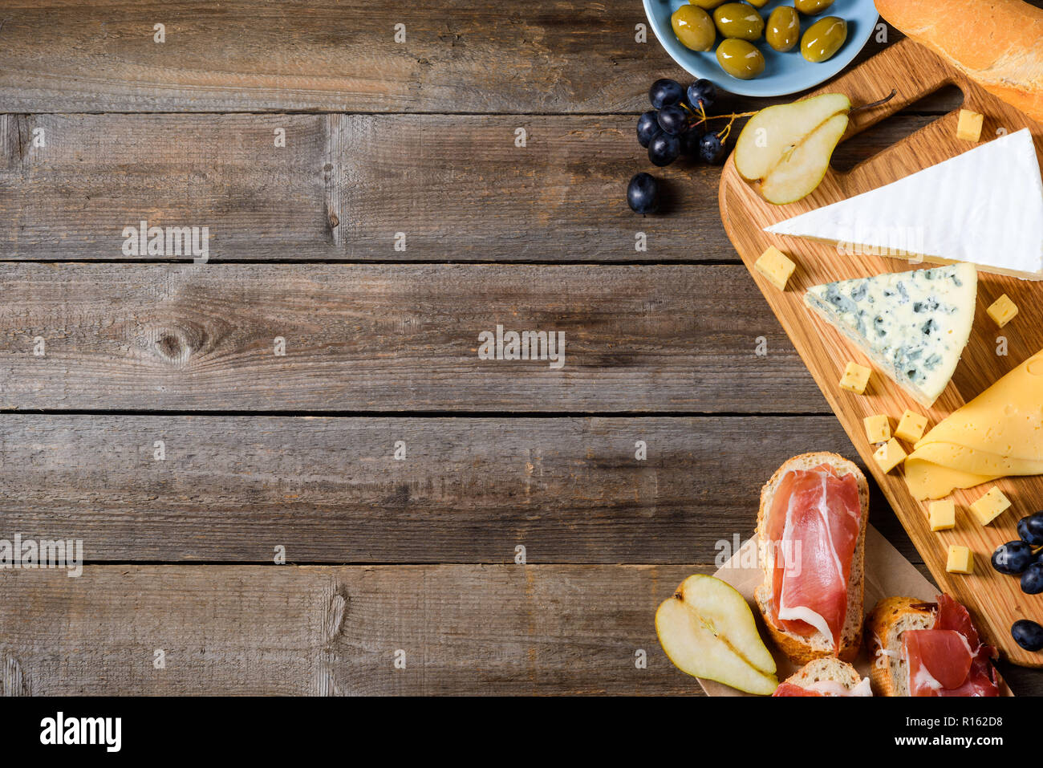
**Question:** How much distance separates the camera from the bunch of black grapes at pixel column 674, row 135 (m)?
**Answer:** about 0.525 m

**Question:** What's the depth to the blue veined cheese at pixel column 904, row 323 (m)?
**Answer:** about 0.495 m

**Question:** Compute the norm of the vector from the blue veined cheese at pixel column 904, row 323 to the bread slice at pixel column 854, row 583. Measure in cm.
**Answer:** about 14.3 cm

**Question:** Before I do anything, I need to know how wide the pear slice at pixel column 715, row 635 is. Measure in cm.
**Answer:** about 5.1 cm

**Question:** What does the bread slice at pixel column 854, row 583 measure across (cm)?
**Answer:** about 5.3 cm

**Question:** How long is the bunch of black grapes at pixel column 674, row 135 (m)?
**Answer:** about 0.084 m

